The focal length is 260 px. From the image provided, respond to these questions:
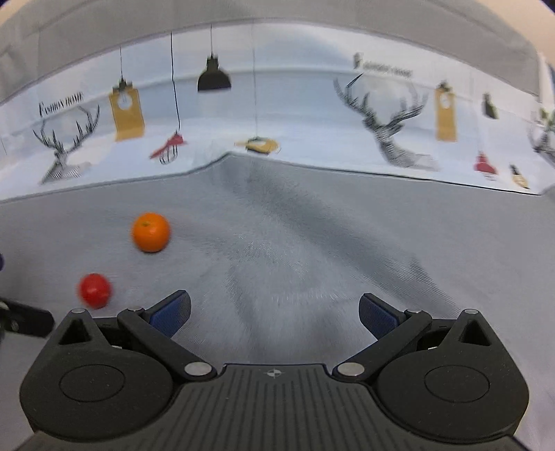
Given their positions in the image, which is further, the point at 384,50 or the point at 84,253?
the point at 384,50

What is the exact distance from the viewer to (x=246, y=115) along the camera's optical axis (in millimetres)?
397

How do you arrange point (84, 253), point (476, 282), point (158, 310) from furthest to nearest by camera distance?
point (84, 253) → point (476, 282) → point (158, 310)

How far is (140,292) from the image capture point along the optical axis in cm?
19.0

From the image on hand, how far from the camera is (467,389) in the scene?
3.9cm

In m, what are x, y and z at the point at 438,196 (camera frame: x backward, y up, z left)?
(-0.311, 0.049, -0.227)

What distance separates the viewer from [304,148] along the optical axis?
0.361 meters

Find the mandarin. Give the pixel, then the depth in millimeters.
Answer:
[151,232], 215 millimeters

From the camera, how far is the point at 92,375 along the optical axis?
4.4 cm

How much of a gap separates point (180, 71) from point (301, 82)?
0.201 m

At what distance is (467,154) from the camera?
0.413 meters

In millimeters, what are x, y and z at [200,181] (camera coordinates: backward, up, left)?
(-300, 61, 91)

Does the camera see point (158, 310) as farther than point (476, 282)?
No

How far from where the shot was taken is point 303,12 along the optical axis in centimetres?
30.9

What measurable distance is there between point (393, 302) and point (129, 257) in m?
0.235

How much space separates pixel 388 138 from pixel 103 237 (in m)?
0.456

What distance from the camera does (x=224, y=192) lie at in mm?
284

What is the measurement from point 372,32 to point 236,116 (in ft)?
0.946

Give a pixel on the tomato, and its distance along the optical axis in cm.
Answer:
[95,289], 16.9 cm
